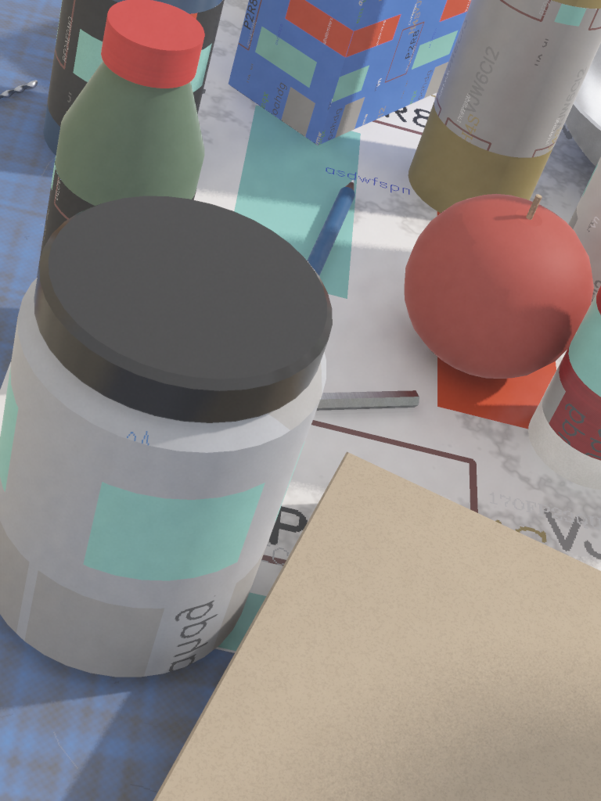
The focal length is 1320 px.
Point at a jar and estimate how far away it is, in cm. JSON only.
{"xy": [152, 429], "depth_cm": 32.1}
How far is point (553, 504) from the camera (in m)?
0.50
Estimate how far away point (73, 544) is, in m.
0.35
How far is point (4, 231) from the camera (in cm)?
53.2
